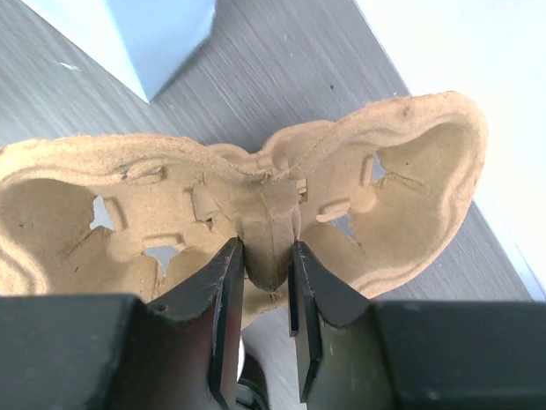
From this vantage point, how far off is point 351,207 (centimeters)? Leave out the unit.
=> 19.2
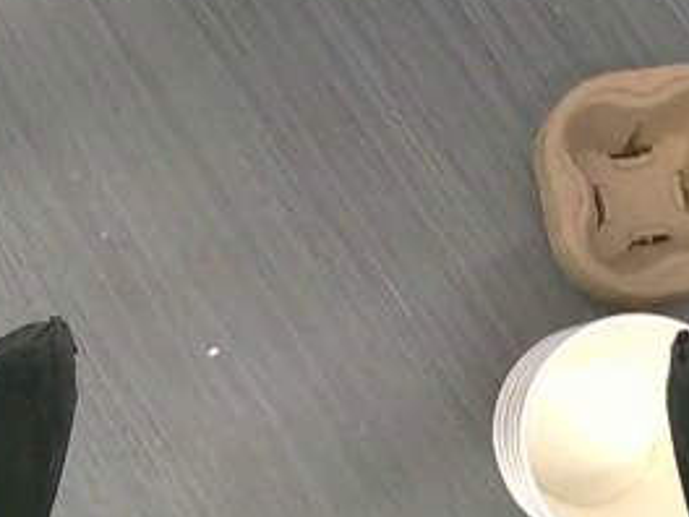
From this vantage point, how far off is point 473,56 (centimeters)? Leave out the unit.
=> 53.3
